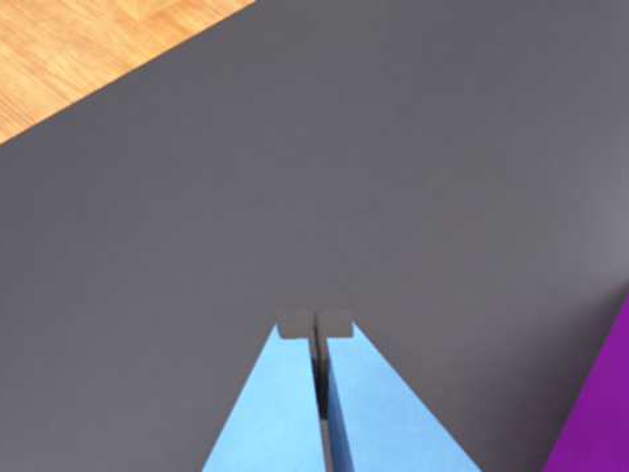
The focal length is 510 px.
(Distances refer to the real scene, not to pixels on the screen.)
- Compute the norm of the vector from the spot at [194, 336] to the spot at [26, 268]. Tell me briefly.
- Best guess: 0.075 m.
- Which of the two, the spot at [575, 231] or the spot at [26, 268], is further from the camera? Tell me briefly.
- The spot at [575, 231] is more distant.
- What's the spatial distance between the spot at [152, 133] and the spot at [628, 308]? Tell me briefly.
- My estimate is 0.240 m.
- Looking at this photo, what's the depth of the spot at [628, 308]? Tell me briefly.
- About 0.236 m from the camera.
